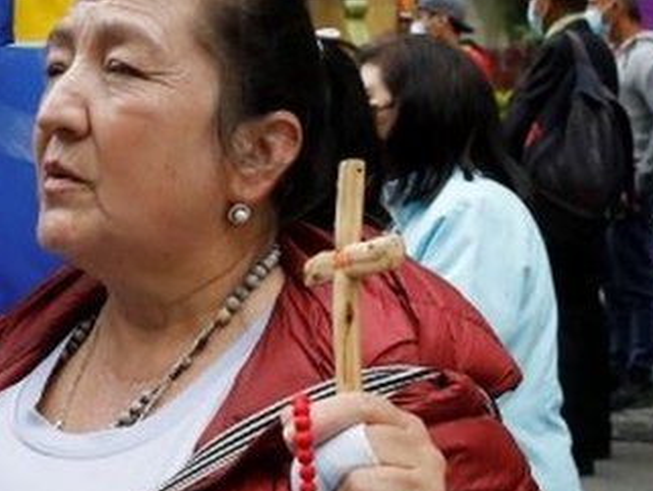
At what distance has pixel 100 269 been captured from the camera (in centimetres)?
162

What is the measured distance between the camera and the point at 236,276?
167 cm

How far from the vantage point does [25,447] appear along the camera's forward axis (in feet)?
5.25

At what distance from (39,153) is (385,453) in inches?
23.4

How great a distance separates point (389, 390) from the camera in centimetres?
141

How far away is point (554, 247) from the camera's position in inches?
215

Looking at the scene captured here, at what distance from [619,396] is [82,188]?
545 cm

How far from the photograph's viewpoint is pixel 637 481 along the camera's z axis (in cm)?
569

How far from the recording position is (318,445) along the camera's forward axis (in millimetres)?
1183

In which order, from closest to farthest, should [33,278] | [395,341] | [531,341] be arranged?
[395,341] → [33,278] → [531,341]

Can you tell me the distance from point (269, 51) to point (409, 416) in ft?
1.85

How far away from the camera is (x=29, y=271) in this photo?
229cm

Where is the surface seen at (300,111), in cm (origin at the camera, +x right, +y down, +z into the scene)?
(-3, -15, 169)

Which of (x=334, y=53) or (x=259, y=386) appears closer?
(x=259, y=386)

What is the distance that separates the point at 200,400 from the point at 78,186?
26 cm

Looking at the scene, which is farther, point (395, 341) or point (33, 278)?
point (33, 278)

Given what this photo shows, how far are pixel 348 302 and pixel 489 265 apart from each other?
1.93 meters

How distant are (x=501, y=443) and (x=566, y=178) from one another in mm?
3963

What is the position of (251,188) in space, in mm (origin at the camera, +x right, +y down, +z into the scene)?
(-81, -63, 1638)

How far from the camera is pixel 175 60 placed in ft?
5.19

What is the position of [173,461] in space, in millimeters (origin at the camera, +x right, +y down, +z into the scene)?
(-149, 215, 1471)

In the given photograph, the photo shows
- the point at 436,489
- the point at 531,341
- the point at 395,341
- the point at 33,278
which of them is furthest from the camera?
the point at 531,341

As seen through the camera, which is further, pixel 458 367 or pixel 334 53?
pixel 334 53
